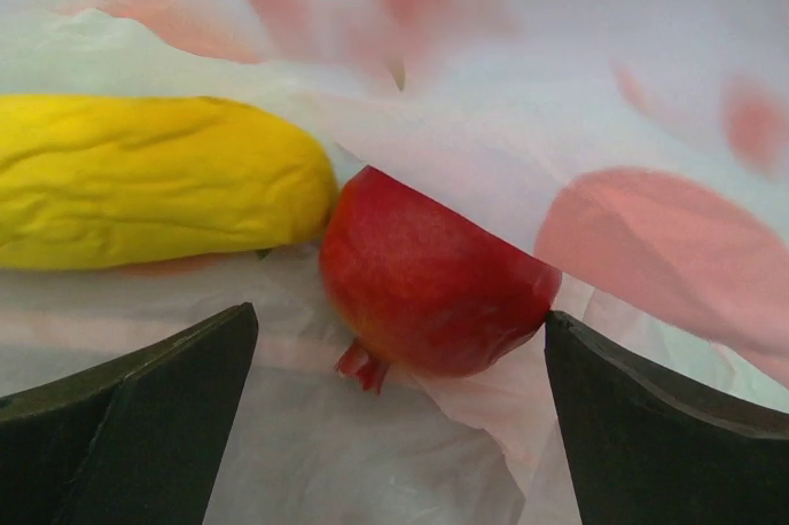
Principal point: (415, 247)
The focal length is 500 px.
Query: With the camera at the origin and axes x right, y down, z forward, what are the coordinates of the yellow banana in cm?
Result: [-8.0, -1.7, 13.3]
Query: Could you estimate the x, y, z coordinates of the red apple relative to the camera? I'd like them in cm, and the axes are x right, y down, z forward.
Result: [0.3, 0.8, 13.0]
